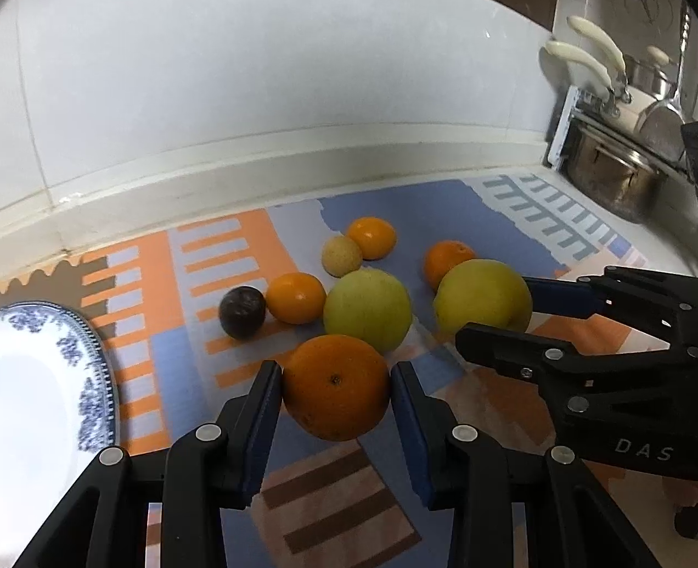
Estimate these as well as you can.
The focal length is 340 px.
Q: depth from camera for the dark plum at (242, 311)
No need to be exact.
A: roughly 18 cm
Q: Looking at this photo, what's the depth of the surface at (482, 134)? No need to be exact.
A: roughly 42 cm
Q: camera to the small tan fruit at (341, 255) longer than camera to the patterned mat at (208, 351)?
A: yes
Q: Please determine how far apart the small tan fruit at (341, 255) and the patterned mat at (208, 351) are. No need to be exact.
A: roughly 11 cm
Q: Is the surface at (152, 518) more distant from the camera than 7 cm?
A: yes
